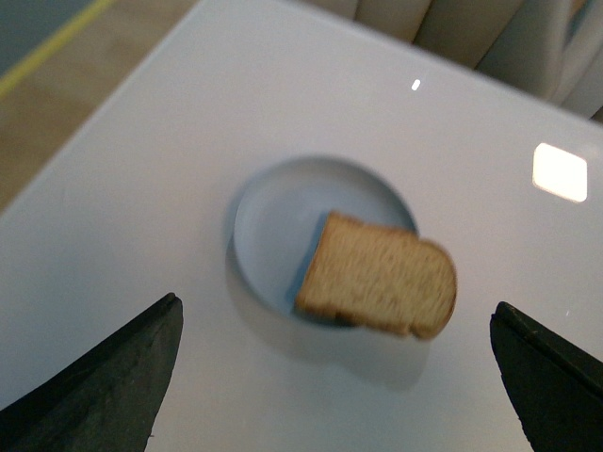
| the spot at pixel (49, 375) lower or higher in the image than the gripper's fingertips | Lower. |
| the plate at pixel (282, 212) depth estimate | 416 millimeters. |
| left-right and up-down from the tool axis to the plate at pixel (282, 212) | 29 millimeters to the left, then 120 millimeters down. |
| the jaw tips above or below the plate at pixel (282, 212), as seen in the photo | Below. |
